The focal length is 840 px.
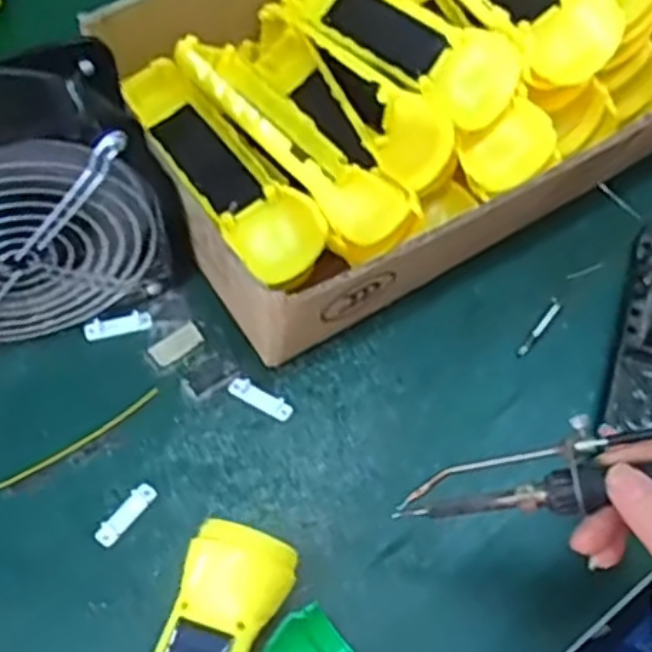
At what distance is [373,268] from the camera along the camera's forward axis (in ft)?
1.436

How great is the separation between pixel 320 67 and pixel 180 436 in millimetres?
236

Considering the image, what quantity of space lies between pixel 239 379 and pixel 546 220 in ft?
0.746

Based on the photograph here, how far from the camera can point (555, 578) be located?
437mm

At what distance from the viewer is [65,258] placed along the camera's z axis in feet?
1.416

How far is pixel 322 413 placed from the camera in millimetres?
472

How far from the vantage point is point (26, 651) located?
1.329ft

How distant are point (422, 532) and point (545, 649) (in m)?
0.087

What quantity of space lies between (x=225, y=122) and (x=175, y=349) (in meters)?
0.132

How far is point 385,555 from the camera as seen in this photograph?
0.437m

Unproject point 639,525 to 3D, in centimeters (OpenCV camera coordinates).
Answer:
(12.7, 8.0, 33.4)

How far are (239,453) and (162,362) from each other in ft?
0.237

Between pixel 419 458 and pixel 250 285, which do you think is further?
pixel 419 458

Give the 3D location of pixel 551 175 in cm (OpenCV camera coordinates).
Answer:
(12.4, -8.3, 47.2)

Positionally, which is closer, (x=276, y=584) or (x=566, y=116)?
(x=276, y=584)

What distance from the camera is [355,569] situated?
43.1cm

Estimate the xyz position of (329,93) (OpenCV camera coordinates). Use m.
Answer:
(0.002, -0.140, 0.522)

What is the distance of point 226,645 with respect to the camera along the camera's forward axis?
0.364m

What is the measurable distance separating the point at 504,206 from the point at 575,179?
0.049m

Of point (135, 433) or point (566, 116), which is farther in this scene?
point (566, 116)

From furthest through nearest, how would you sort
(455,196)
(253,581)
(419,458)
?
(455,196) → (419,458) → (253,581)

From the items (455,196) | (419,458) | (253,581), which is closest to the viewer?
(253,581)

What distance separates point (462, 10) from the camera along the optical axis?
523 mm
